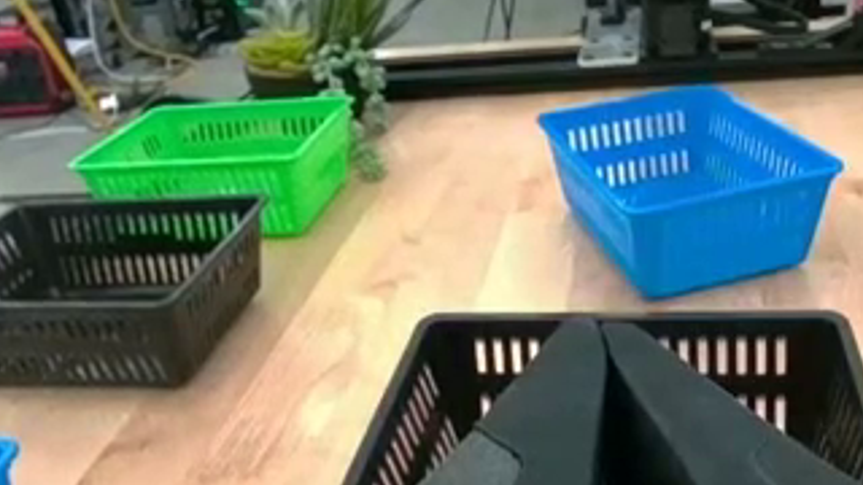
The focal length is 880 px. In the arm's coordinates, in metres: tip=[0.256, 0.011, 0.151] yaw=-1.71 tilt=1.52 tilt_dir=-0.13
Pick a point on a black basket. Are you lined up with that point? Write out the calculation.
Black basket: pixel (101, 316)
Spot straight below the gripper: below the image
Gap right in the image: about -0.200 m
Gap up in the image: about 0.222 m
Image right, in the arm's axes = (cos(yaw), sin(yaw)) = (cos(-1.71), sin(-1.71)) = (-0.139, -0.990)
Image up, in the arm's axes = (-sin(yaw), cos(yaw)) = (0.990, -0.139)
Move = gap right * image right + gap up * image up = -0.200 * (-0.139, -0.990) + 0.222 * (0.990, -0.139) = (0.248, 0.167) m
Goal = tip + move = (0.256, 0.011) + (0.248, 0.167) = (0.504, 0.178) m
Length of the move = sqrt(0.248^2 + 0.167^2) = 0.299 m
Lined up (within 0.02 m)? 0.299 >= 0.02, so no
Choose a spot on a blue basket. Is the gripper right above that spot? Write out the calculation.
Blue basket: pixel (689, 219)
Spot straight below the gripper: below the image
Gap right in the image: about 0.053 m
Gap up in the image: about 0.279 m
Image right, in the arm's axes = (cos(yaw), sin(yaw)) = (cos(-1.71), sin(-1.71)) = (-0.139, -0.990)
Image up, in the arm's axes = (-sin(yaw), cos(yaw)) = (0.990, -0.139)
Move = gap right * image right + gap up * image up = 0.053 * (-0.139, -0.990) + 0.279 * (0.990, -0.139) = (0.269, -0.091) m
Goal = tip + move = (0.256, 0.011) + (0.269, -0.091) = (0.525, -0.080) m
Length of the move = sqrt(0.269^2 + (-0.091)^2) = 0.284 m
Lined up (within 0.02 m)? 0.284 >= 0.02, so no
